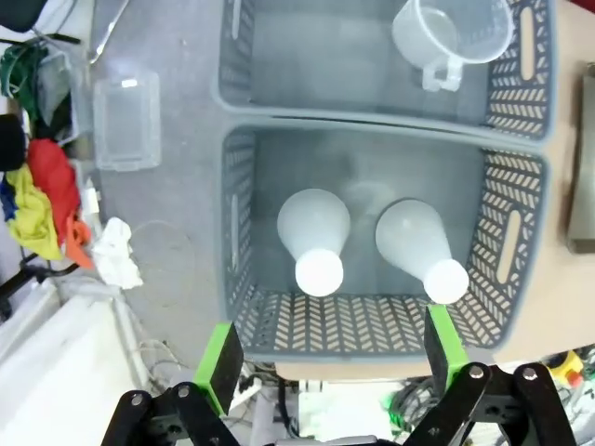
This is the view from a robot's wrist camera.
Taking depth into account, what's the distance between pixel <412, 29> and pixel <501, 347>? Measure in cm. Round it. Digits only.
34
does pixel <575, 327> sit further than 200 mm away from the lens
Yes
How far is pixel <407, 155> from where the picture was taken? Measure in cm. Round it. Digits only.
37
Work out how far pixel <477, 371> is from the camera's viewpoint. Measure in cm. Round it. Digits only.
9
